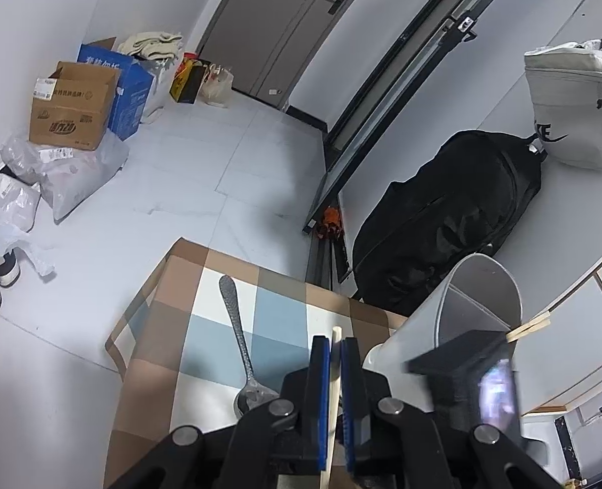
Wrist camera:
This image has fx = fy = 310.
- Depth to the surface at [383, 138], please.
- 50.2 inches
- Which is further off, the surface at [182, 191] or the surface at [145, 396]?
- the surface at [182, 191]
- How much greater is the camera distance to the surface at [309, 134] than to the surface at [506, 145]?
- 67.7 inches
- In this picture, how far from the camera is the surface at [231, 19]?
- 71.3 inches
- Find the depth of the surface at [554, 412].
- 38.0 inches
